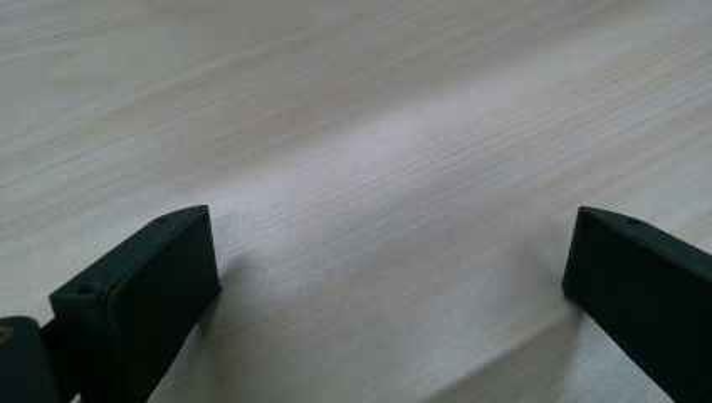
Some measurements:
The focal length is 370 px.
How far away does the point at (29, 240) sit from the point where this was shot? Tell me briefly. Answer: The point at (29, 240) sits 10.6 cm from the camera.
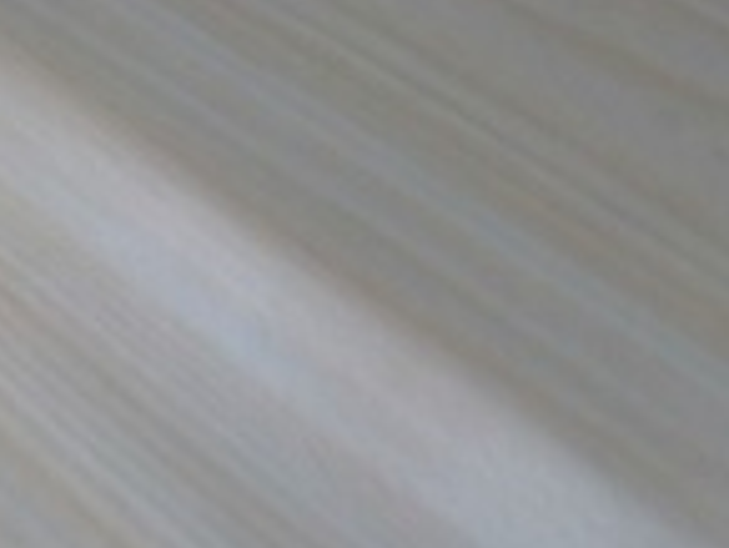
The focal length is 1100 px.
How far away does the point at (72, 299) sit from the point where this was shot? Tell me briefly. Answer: The point at (72, 299) sits 16.1 cm from the camera.
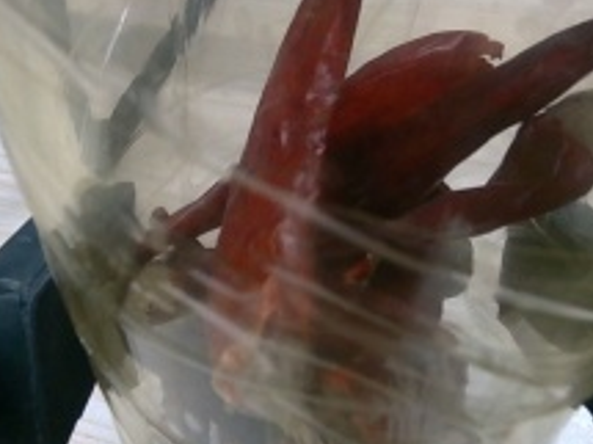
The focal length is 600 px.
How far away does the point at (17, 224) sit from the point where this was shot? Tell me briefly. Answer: The point at (17, 224) sits 19.7 cm from the camera.
